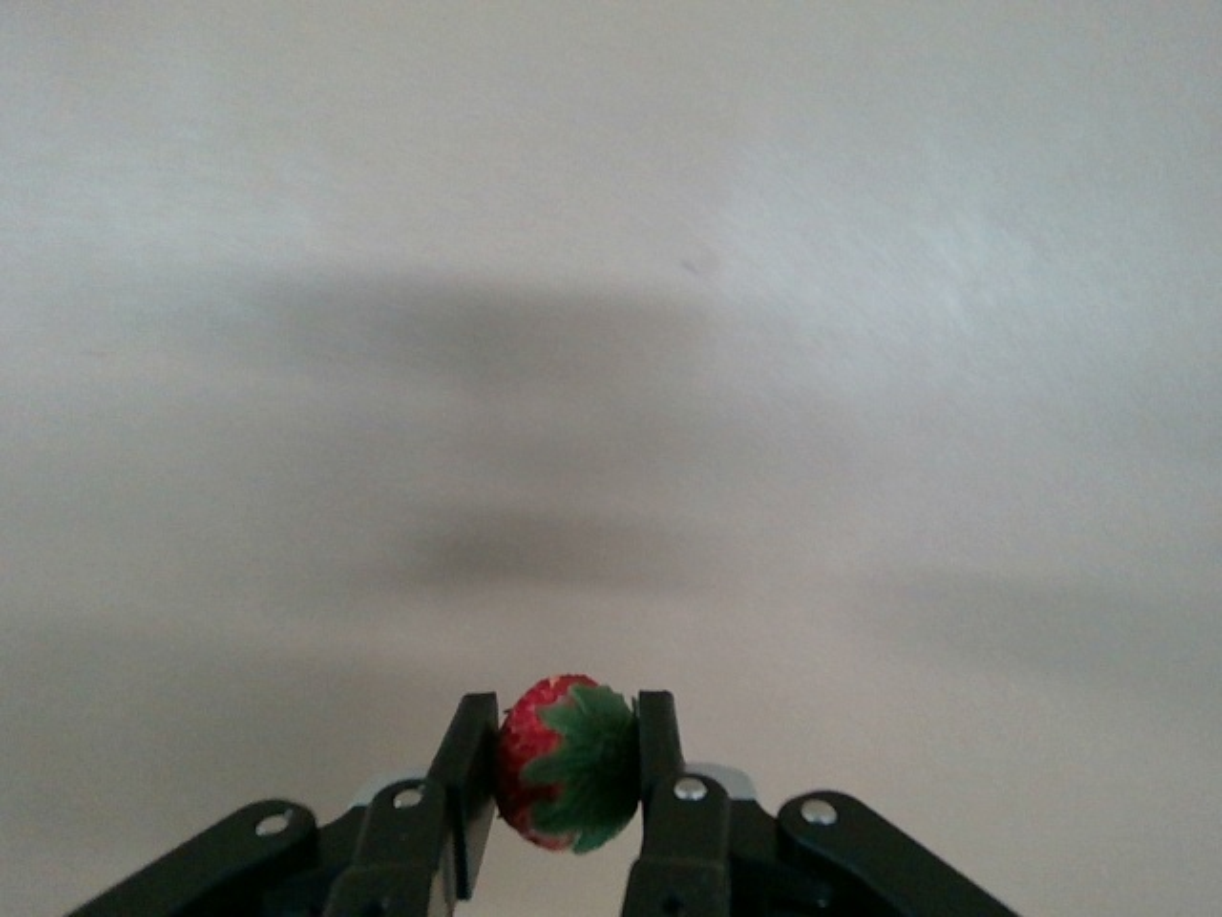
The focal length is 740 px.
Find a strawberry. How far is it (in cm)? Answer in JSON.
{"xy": [558, 768], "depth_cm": 13.9}
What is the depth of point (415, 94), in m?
0.264
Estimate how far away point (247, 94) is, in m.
0.270
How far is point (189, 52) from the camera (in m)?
0.269
